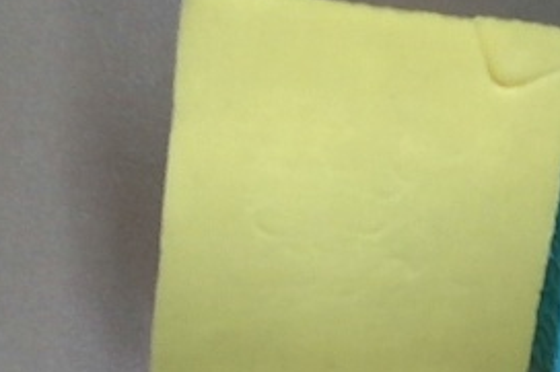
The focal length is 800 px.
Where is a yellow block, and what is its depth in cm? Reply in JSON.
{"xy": [363, 173], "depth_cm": 11.7}
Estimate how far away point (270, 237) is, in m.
0.117
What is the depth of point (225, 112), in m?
0.114
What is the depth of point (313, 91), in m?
0.114
